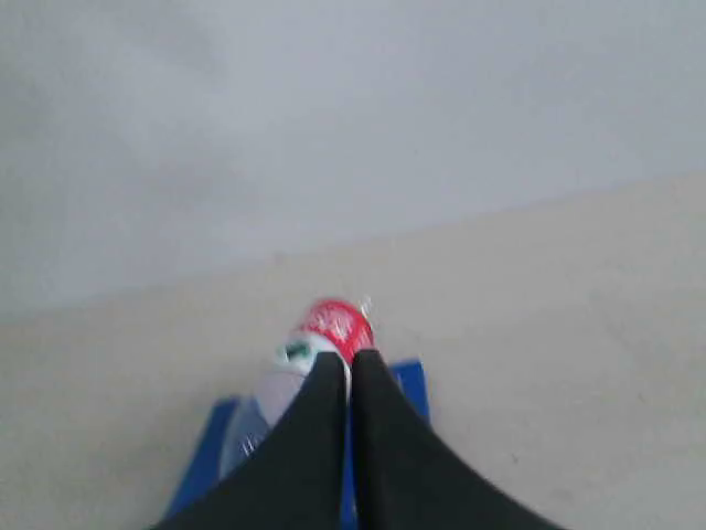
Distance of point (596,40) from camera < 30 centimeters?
No
